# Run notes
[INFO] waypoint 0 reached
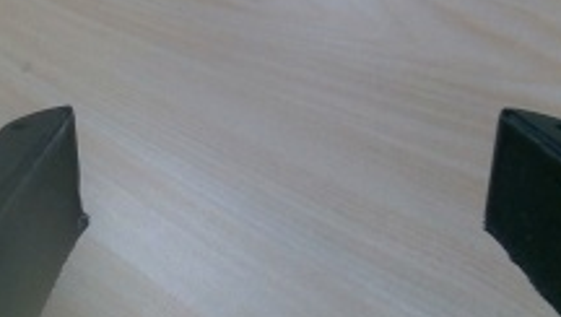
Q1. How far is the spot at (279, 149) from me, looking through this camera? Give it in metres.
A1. Estimated at 0.201 metres.

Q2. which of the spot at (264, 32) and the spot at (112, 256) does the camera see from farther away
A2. The spot at (264, 32) sits farther back.

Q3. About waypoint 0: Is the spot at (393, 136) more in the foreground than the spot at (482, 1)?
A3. Yes

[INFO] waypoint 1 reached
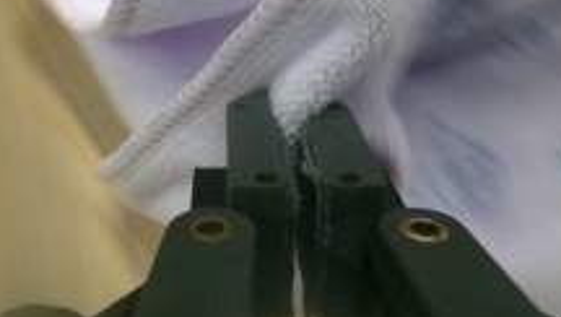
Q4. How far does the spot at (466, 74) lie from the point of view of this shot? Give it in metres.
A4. Its depth is about 0.183 metres.

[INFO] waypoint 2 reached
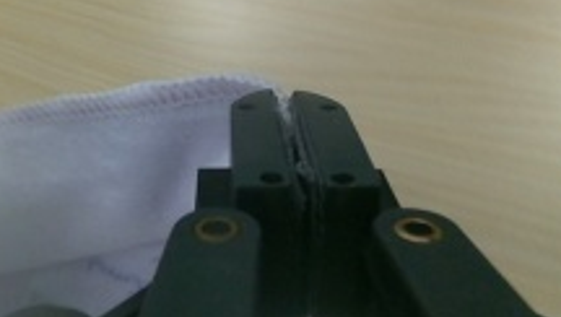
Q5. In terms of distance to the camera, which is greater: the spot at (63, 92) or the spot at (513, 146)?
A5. The spot at (63, 92) lies farther out.

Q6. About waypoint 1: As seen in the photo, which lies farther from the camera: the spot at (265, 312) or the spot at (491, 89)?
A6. Probably the spot at (491, 89).

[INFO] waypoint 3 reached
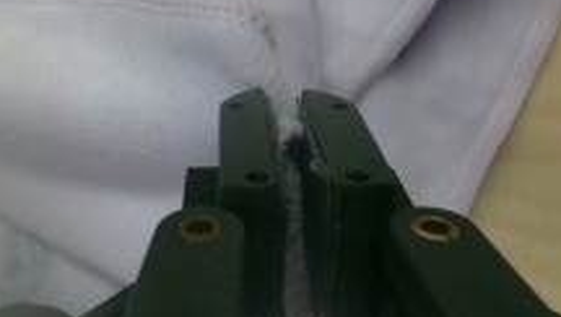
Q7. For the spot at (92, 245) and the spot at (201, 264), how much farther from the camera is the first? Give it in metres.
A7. by 0.088 metres

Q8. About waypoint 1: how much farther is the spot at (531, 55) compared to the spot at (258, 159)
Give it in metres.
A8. Roughly 0.098 metres farther from the camera.

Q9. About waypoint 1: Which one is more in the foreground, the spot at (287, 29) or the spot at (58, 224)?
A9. The spot at (287, 29) is nearer the lens.

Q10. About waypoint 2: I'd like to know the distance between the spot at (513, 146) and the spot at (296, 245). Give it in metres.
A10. Estimated: 0.198 metres.

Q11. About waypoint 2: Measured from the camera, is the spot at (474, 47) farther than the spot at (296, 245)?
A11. Yes

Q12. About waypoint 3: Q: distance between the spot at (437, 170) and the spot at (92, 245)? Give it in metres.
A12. It comes to 0.092 metres.

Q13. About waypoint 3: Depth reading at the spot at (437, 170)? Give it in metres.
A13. Its depth is about 0.139 metres.

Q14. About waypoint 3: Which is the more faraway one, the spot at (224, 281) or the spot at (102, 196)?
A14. The spot at (102, 196).

